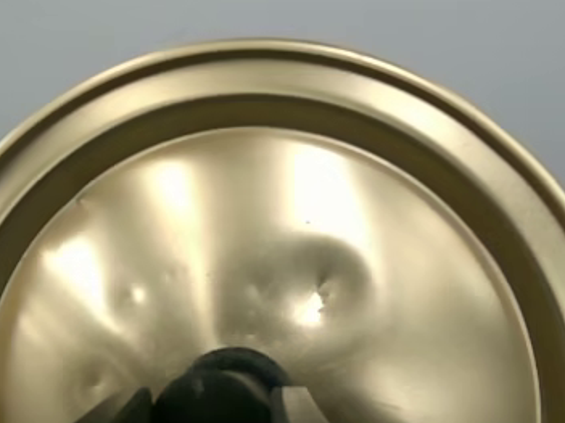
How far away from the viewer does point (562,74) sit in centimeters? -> 37.6 cm
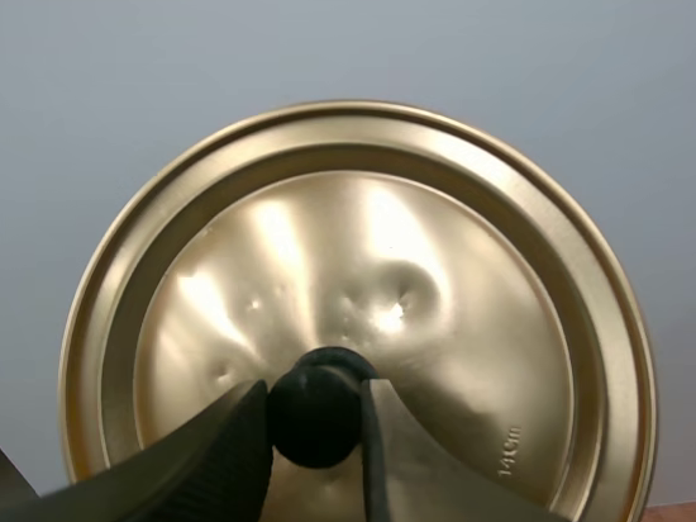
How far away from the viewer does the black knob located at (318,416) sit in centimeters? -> 12.1 cm
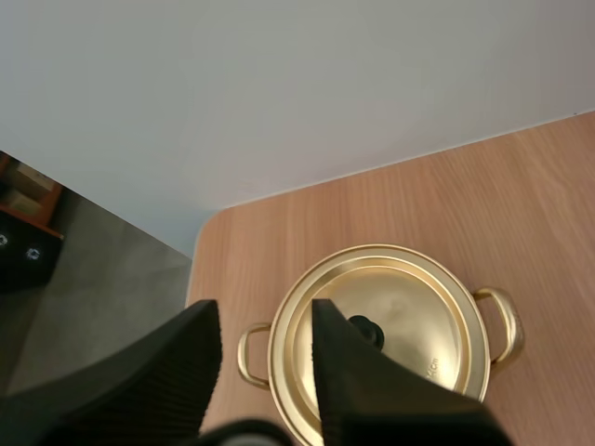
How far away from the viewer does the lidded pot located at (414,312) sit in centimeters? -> 28.9 cm
